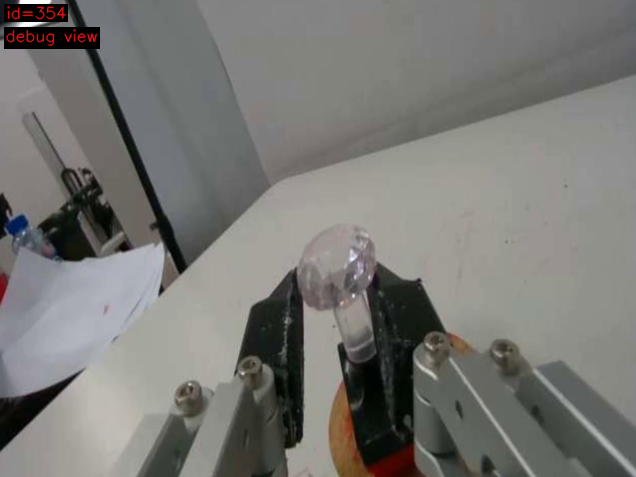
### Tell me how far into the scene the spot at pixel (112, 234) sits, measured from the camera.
It's roughly 217.9 cm from the lens.

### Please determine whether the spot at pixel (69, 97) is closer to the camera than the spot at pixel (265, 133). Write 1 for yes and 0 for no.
0

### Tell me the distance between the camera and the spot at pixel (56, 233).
I'd estimate 76.9 cm.

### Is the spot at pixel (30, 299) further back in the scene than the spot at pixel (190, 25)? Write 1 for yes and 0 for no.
1

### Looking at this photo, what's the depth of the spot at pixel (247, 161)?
58.2 cm from the camera.

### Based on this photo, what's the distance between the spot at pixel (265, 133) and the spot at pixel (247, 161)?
approx 7.2 cm

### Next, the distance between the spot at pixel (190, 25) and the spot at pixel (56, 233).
Close to 54.4 cm.

